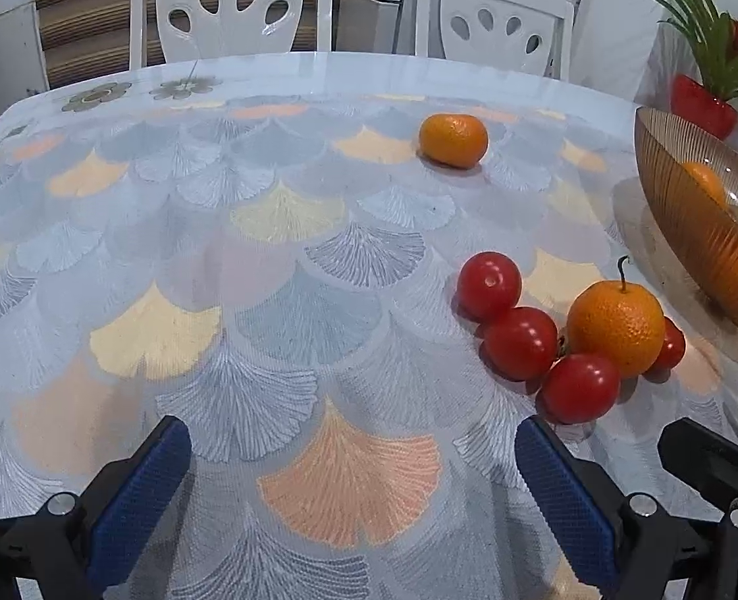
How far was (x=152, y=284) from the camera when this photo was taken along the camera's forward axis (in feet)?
0.52

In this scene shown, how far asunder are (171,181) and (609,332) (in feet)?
0.77

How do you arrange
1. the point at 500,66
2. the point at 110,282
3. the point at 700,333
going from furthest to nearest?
the point at 500,66, the point at 700,333, the point at 110,282

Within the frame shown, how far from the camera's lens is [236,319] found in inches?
6.06

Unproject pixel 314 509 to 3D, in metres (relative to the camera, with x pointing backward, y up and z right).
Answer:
(-0.111, -0.063, -0.016)

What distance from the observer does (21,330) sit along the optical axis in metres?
0.13

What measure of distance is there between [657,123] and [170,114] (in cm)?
40.0

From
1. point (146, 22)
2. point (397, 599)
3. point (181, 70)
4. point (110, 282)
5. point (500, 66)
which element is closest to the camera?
point (397, 599)

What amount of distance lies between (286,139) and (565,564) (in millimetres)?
266

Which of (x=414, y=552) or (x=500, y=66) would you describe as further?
(x=500, y=66)

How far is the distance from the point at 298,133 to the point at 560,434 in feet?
0.76

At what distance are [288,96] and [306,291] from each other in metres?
0.25

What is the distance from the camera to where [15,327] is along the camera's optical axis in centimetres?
13.0

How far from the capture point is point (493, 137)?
298 millimetres

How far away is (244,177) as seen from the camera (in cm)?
21.5

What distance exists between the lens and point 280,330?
0.502 feet

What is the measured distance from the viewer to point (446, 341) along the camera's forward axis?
160 mm

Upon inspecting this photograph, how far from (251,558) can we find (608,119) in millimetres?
625

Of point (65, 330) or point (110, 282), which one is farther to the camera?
point (110, 282)

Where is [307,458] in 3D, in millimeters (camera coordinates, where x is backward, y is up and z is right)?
(-122, -50, -19)

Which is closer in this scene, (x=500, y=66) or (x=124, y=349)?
(x=124, y=349)

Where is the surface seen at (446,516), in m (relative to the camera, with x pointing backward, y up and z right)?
(-0.113, -0.067, 0.025)

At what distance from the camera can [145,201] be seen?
196 mm
